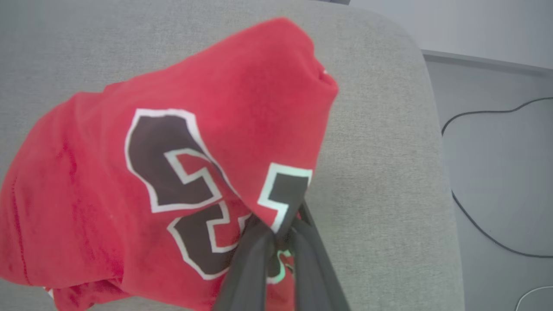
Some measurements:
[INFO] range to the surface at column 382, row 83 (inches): 11
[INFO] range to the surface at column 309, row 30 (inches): 11
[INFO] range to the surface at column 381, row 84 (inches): 11
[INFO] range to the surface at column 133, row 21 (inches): 10
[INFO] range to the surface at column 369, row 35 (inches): 12
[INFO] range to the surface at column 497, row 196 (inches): 23
